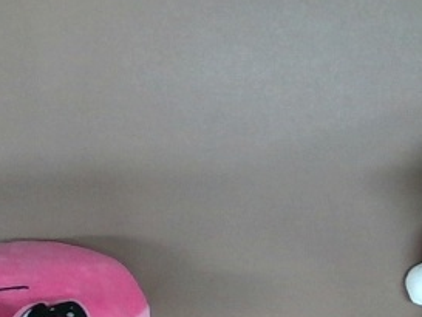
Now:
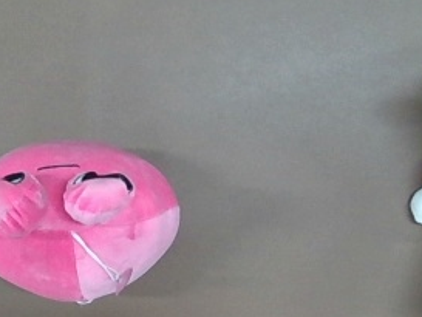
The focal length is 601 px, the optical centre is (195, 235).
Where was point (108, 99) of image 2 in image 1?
[66, 183]
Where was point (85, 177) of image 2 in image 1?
[31, 314]
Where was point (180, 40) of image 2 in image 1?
[142, 115]
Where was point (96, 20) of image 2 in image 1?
[47, 97]
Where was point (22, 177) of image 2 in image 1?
out of view
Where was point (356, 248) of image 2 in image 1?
out of view
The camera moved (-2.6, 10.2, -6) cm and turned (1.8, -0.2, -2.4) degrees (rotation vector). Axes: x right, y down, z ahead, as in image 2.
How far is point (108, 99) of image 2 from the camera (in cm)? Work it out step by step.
Same point in image 1: (66, 183)
Lens distortion: small
With the camera's turn undone = (66, 183) rotated by (-1.8, 0.2, 2.4) degrees = (70, 197)
Shift in y = 197 - 99 = 98 px
Pixels from centre = 197 - 235 = -38 px
Depth = (focal length · move down - pixels from centre · move ahead) / shift = (601 · 10.2 - (-38) · (-6)) / 98 = (6130.2 - 228) / 98 = 5902.2 / 98 = 60.2 cm
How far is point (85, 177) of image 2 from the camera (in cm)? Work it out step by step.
Same point in image 1: (31, 314)
Lens distortion: small
With the camera's turn undone = (31, 314) rotated by (-1.8, 0.2, 2.4) degrees = (29, 326)
Shift in y = 326 - 177 = 149 px
Pixels from centre = 326 - 235 = 91 px
Depth = (focal length · move down - pixels from centre · move ahead) / shift = (601 · 10.2 - 91 · (-6)) / 149 = (6130.2 - (-546)) / 149 = 6676.2 / 149 = 44.8 cm
